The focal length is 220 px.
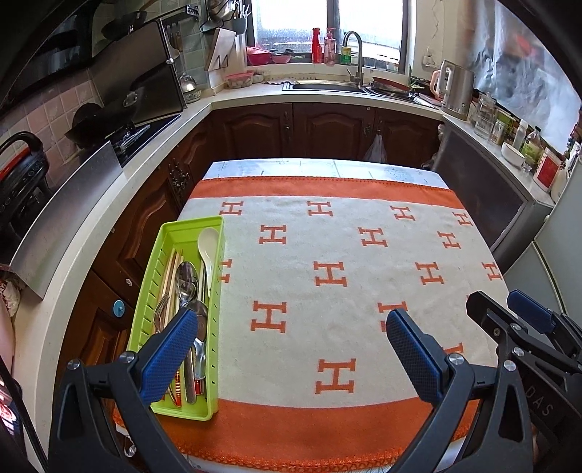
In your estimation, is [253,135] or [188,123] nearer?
[188,123]

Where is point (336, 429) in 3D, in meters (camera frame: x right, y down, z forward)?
(0.054, 0.208, 0.187)

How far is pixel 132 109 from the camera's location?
474 millimetres

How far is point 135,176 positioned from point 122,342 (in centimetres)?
36.5

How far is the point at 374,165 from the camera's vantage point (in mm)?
554

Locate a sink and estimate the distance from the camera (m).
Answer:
[327,85], 0.984 m

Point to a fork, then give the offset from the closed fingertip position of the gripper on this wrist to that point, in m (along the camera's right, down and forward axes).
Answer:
(162, 311), offset (-0.187, 0.060, 0.150)

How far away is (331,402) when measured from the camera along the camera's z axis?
0.690 ft

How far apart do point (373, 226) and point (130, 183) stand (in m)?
0.505

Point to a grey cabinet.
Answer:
(483,197)

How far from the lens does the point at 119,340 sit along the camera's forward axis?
34.6cm

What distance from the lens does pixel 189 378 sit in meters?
0.224

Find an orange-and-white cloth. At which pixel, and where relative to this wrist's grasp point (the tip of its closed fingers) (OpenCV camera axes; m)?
[327,237], offset (0.065, -0.051, 0.247)

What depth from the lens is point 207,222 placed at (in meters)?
0.355

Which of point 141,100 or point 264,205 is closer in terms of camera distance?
point 264,205

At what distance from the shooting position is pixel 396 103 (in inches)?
29.68

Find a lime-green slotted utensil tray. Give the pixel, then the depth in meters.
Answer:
(215, 327), 0.262 meters

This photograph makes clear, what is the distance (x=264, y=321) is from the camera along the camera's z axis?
0.284 meters

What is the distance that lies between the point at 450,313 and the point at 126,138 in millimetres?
968

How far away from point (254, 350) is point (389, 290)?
21.0 cm

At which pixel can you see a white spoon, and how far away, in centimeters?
(208, 240), 34.6 centimeters

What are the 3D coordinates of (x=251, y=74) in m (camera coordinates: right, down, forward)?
(-0.209, -0.937, 0.941)

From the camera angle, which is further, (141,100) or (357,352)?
(141,100)
